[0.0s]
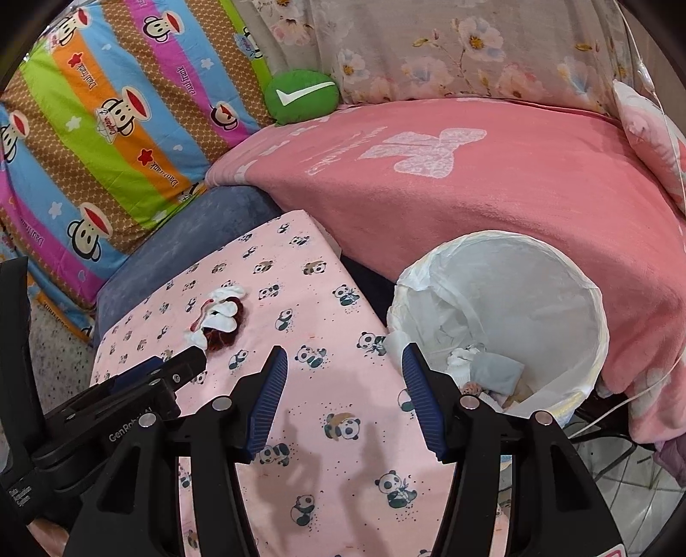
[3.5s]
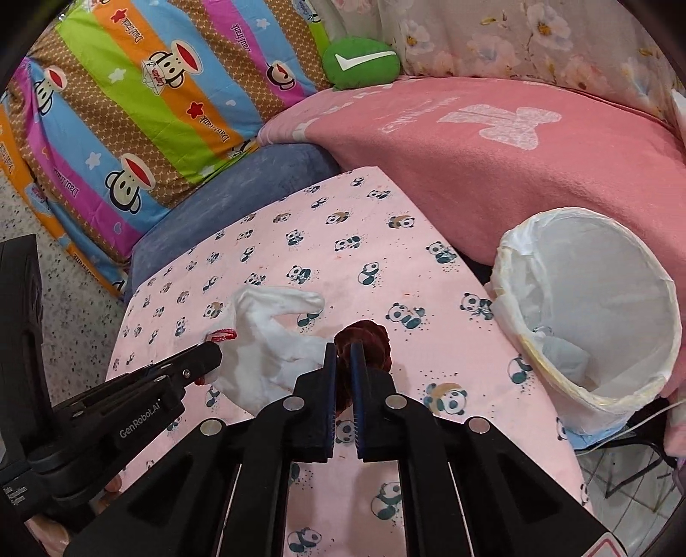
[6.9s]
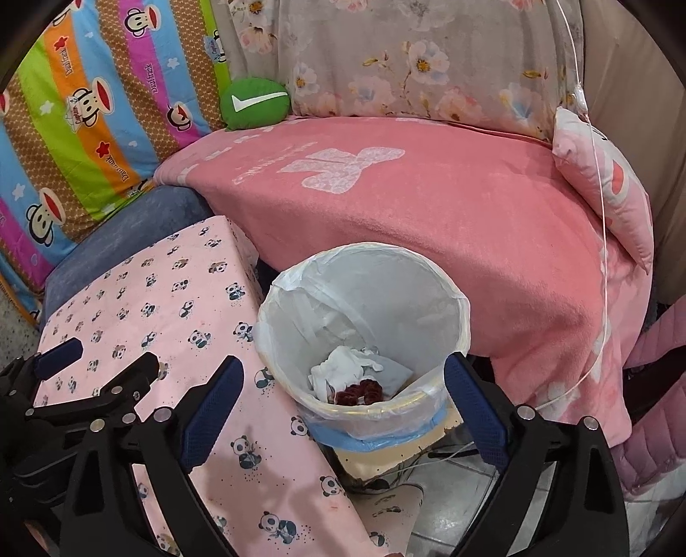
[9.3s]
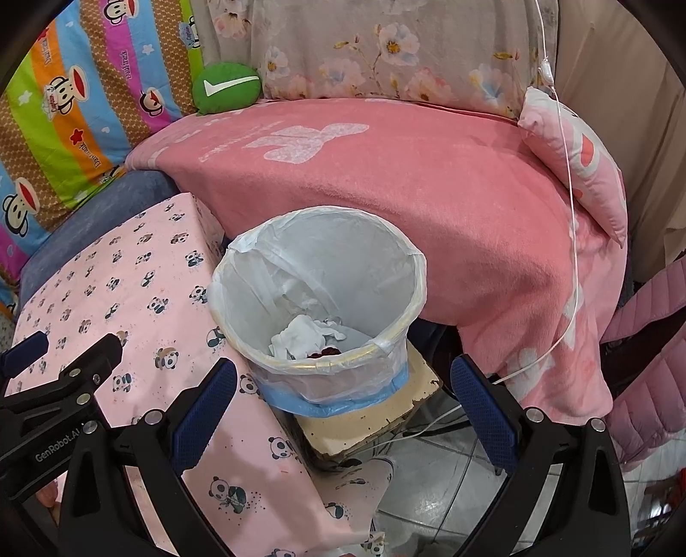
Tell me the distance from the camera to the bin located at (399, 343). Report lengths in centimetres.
24 cm
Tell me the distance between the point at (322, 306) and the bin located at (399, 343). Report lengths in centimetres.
27 cm
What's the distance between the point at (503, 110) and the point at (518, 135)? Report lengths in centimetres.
15 cm
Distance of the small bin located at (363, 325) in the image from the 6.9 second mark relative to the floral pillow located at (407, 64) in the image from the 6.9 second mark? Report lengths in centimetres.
87 cm
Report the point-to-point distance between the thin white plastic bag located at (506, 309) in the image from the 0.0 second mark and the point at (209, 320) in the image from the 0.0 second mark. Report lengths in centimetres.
43 cm
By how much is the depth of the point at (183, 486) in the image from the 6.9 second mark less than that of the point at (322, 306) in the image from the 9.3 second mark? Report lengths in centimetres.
45 cm
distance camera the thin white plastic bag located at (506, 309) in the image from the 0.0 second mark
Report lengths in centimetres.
36 cm
